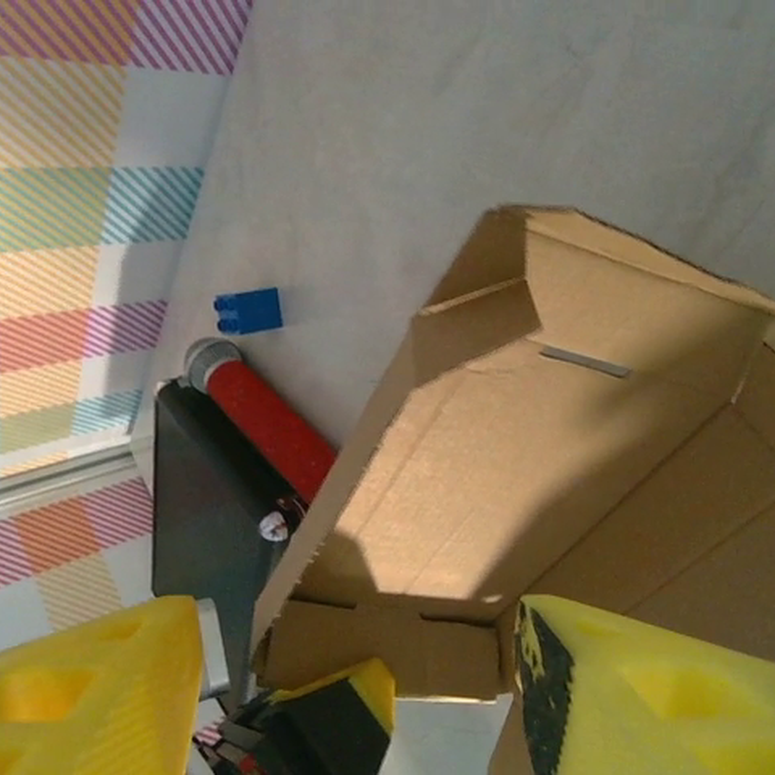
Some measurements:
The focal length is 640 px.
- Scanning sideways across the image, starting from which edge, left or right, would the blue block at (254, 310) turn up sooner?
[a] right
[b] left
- [b] left
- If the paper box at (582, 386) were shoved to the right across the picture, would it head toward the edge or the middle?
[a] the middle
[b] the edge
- [b] the edge
